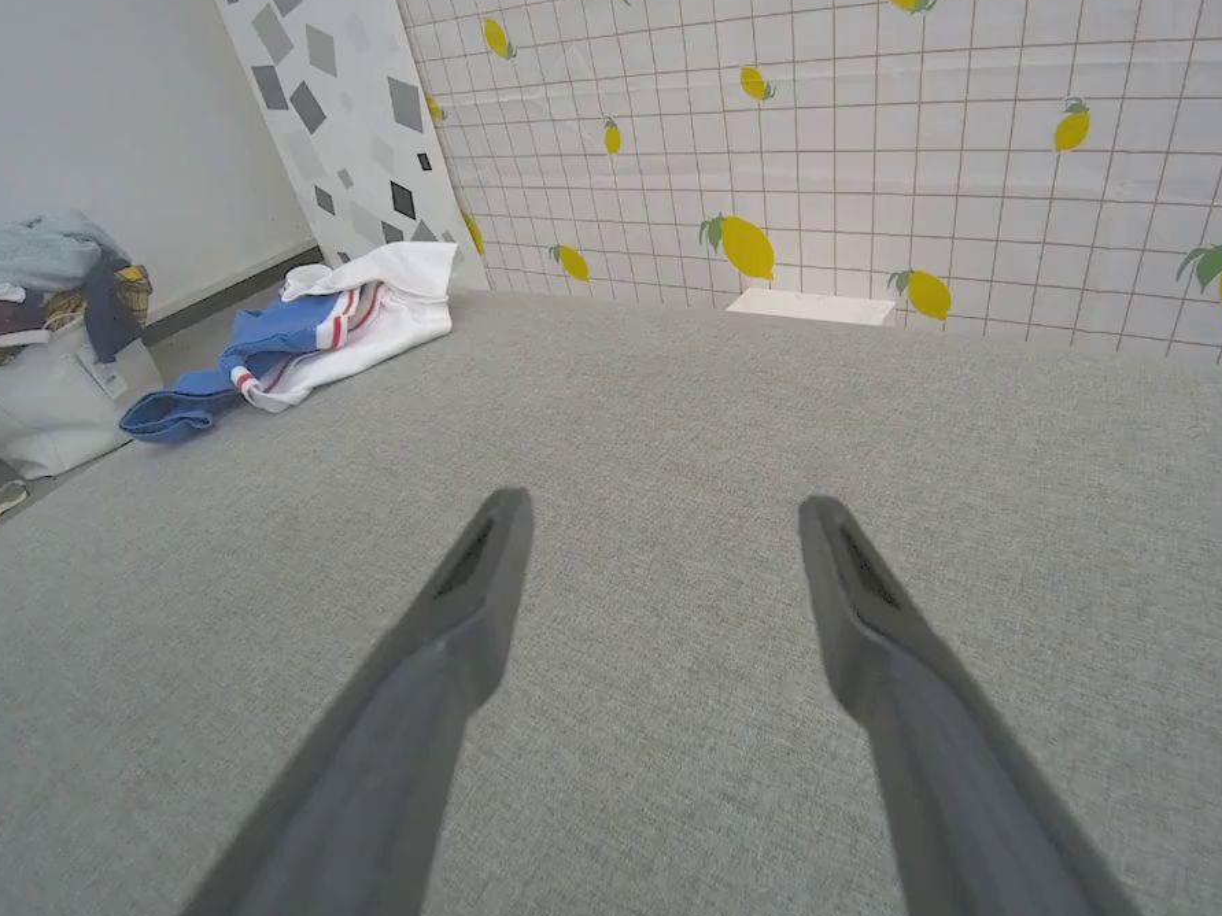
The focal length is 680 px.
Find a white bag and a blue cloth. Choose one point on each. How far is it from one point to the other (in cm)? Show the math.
White bag: pixel (33, 412), depth ≈ 121.2 cm
Blue cloth: pixel (174, 412), depth ≈ 43.6 cm
Gap across the image ≈ 81.7 cm
Depth gap = 121.2 − 43.6 = 77.6 cm
Distance = √(gap across the image² + depth gap²) = √(81.7² + 77.6²) = 112.7 cm
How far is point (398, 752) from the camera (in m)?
0.068
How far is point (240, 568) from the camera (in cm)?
31.6
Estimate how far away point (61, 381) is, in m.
1.218
